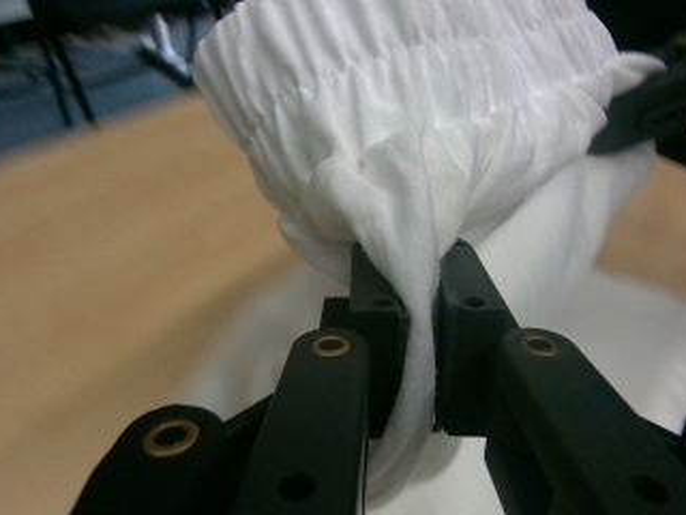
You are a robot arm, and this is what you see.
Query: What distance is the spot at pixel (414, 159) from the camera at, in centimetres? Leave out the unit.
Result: 9.5
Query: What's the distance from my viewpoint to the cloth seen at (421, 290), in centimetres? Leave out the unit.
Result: 8.5
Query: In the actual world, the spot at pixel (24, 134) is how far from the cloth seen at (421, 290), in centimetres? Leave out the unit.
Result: 181.0
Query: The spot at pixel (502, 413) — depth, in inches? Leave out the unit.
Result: 2.8
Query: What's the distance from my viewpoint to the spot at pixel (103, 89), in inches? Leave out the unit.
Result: 67.5
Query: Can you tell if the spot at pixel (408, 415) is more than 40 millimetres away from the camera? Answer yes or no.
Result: Yes
